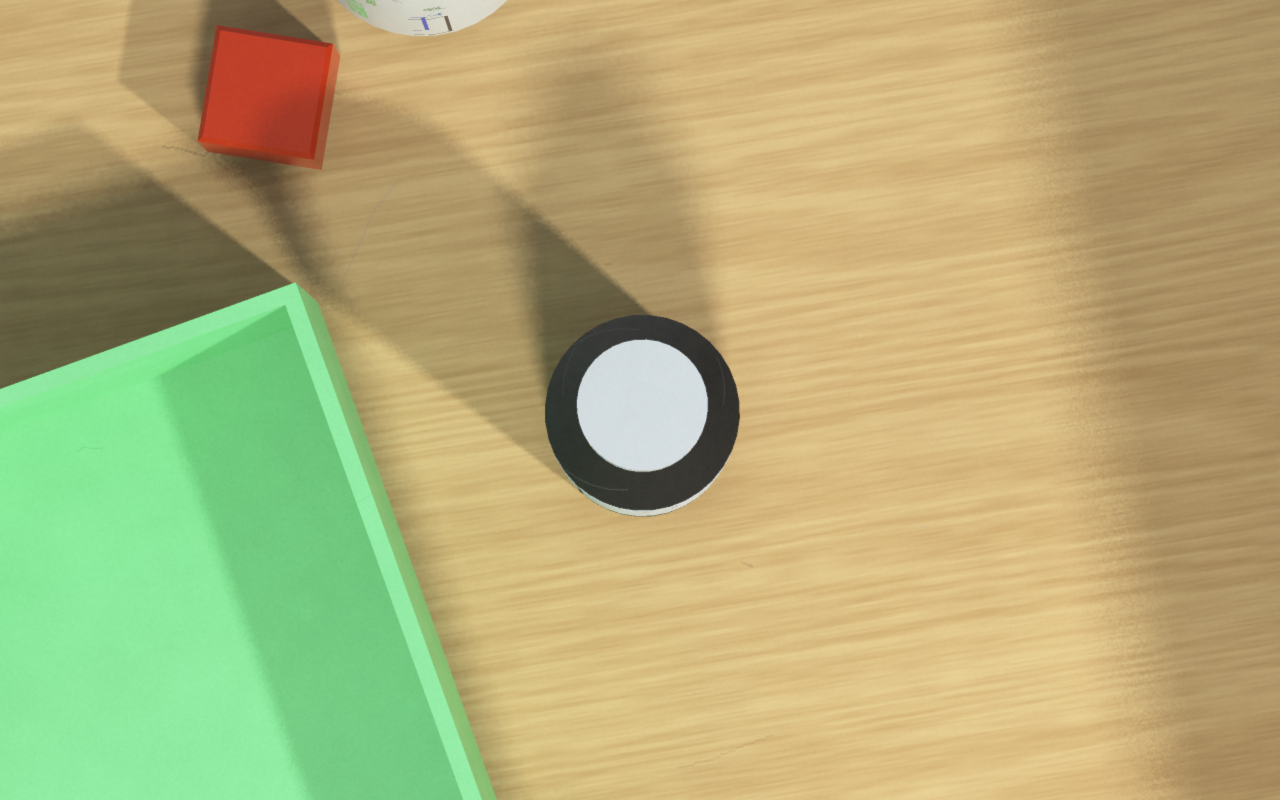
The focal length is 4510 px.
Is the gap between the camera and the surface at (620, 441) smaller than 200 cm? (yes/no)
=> Yes
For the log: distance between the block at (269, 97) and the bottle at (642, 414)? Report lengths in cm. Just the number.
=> 16.4
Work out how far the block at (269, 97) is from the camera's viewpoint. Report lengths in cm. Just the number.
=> 114.1
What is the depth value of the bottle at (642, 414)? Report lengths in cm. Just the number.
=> 103.4
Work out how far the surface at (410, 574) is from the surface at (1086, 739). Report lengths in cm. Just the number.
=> 18.0
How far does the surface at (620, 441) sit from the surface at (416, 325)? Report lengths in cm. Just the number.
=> 14.8
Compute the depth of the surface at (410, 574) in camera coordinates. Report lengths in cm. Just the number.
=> 113.9
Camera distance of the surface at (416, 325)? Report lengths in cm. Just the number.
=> 116.9
